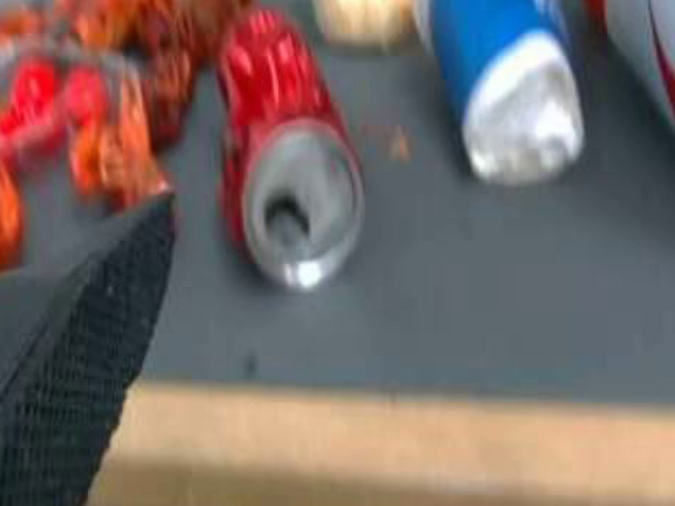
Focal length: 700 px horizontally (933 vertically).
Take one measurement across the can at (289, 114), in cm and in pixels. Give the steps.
True size ≈ 13.2 cm
Edges: (287, 20), (294, 289)
Size in pixels = sqrt((294 - 287)^2 + (289 - 20)^2) = 269 px
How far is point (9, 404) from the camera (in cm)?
7.8
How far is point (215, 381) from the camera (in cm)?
26.9
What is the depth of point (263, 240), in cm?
29.9
